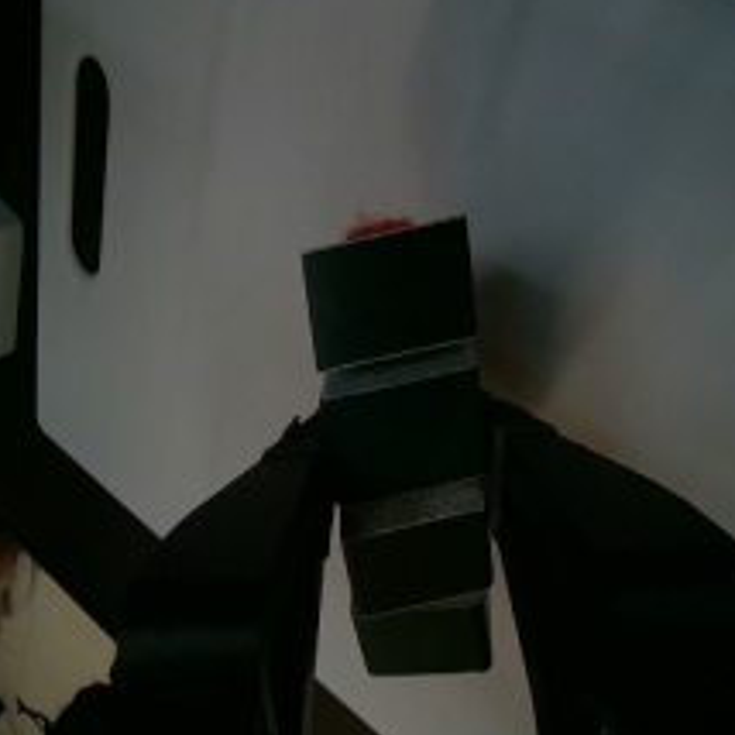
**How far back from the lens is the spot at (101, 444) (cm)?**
It's roughly 32.2 centimetres from the lens.

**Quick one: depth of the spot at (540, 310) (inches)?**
The depth is 7.4 inches.

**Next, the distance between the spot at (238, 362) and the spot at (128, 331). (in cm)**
I'd say 7.3 centimetres.

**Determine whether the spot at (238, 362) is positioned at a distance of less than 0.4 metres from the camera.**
yes

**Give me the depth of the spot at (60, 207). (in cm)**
I'd estimate 29.1 centimetres.

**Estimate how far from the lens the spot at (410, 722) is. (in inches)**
10.2 inches from the camera.

